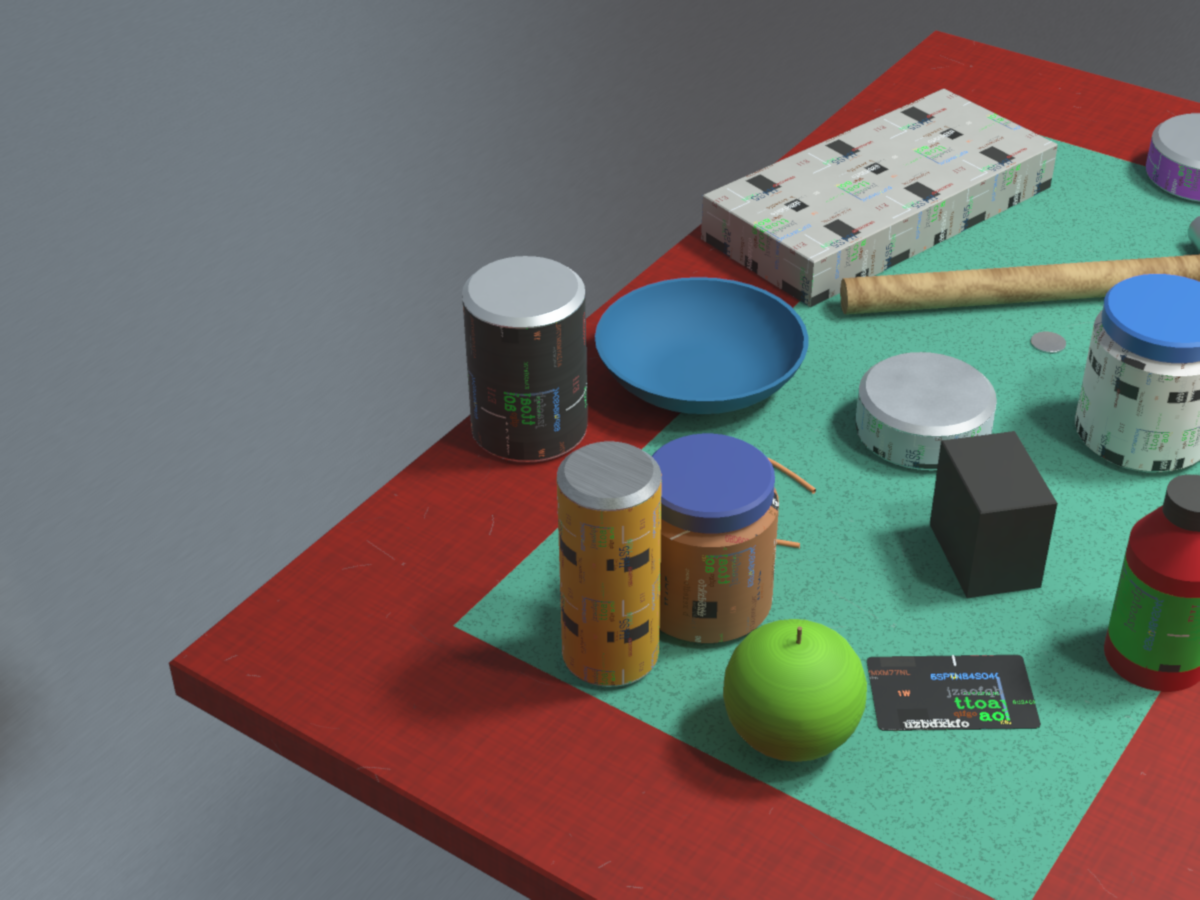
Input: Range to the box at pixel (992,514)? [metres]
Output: 0.99 m
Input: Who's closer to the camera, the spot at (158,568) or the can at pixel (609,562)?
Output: The can at pixel (609,562)
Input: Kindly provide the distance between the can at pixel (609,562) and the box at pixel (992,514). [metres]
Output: 0.22 m
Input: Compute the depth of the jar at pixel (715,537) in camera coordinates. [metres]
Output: 0.95 m
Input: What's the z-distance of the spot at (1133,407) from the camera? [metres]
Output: 1.09 m
